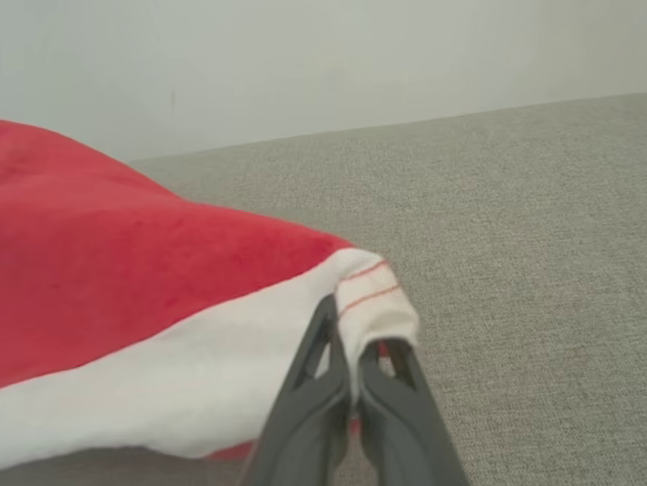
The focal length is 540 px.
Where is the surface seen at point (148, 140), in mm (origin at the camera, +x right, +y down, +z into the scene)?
(-198, -117, 631)

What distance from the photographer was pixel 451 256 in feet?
0.848

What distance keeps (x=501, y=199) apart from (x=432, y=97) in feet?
1.077

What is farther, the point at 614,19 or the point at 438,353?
the point at 614,19

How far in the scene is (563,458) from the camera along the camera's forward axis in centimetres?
16.9

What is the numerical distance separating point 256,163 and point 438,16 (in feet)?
0.939

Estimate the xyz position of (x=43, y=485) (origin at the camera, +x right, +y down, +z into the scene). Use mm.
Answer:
(-99, 86, 195)

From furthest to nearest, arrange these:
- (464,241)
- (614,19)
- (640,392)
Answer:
(614,19), (464,241), (640,392)

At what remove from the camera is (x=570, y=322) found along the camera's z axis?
0.213 metres

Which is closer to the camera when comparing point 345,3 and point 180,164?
point 180,164

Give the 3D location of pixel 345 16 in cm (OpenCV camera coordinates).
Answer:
(2.2, -23.1, 55.1)

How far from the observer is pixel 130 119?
61.9 centimetres

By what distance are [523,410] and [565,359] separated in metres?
0.030

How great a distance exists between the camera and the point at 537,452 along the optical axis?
17.3cm

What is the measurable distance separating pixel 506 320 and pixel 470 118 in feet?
0.799

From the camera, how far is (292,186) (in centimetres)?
34.6

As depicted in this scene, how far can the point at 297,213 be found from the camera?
1.020 feet

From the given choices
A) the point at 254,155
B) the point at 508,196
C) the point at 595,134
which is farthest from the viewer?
the point at 254,155

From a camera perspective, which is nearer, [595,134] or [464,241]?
[464,241]

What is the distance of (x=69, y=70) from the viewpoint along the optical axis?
591mm

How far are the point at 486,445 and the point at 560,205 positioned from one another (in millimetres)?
156

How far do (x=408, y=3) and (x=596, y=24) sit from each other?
202mm

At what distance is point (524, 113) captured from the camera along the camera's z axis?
418mm
